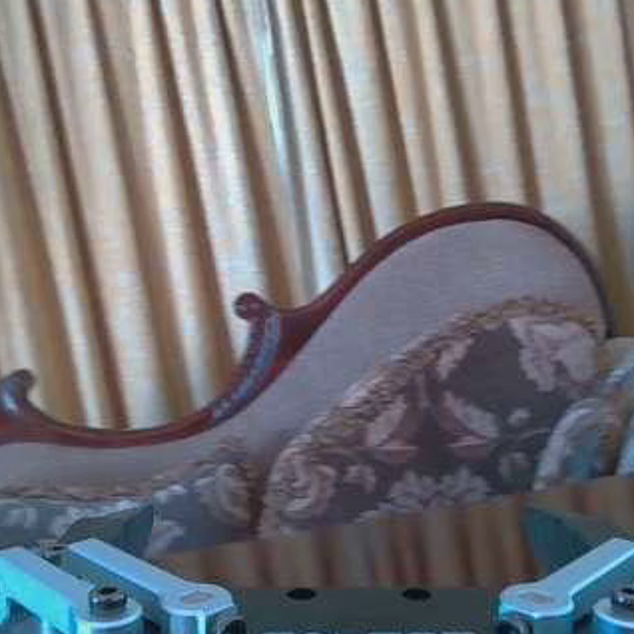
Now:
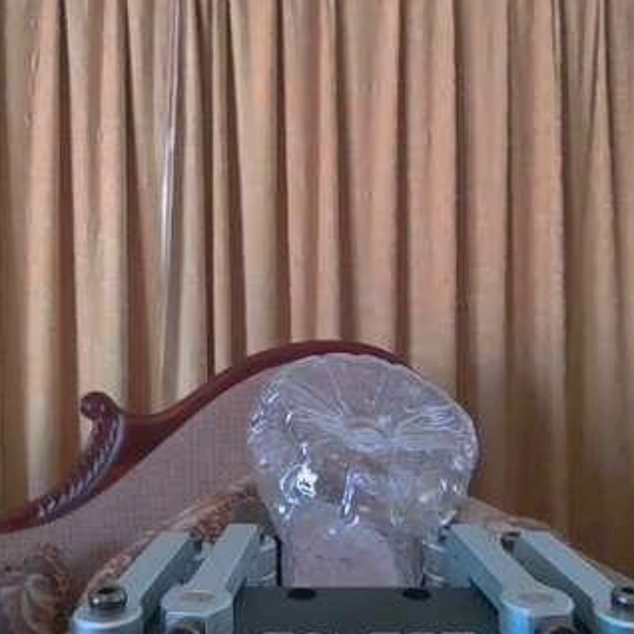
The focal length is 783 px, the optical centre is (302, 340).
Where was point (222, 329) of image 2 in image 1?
[350, 221]
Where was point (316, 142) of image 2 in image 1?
[412, 17]
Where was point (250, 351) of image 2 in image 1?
[381, 235]
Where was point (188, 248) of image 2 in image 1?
[303, 148]
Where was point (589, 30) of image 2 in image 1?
out of view
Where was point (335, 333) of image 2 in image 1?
[465, 204]
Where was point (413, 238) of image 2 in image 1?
[528, 95]
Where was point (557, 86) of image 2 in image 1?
out of view
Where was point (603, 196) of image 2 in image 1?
out of view
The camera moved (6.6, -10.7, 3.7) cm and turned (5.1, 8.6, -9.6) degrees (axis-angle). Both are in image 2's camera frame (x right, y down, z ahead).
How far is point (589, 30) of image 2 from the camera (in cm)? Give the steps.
Same point in image 1: out of view, so can't triangulate
Depth ≈ 245.9 cm
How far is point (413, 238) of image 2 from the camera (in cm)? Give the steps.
Same point in image 1: (528, 95)
Lens distortion: small
Corrected for the turn = (528, 95) rotated by (-5.1, -8.6, 9.6) degrees = (432, 205)
Shift in y = 205 − 238 = -33 px
Pixels from centre = 205 − 340 = -135 px
Depth = (focal length × move down − pixels from centre × move ahead) / shift = (783 × (-10.7) − (-135) × 3.7) / (-33) = (-8378.1 − (-499.5)) / (-33) = -7878.6 / (-33) = 238.7 cm
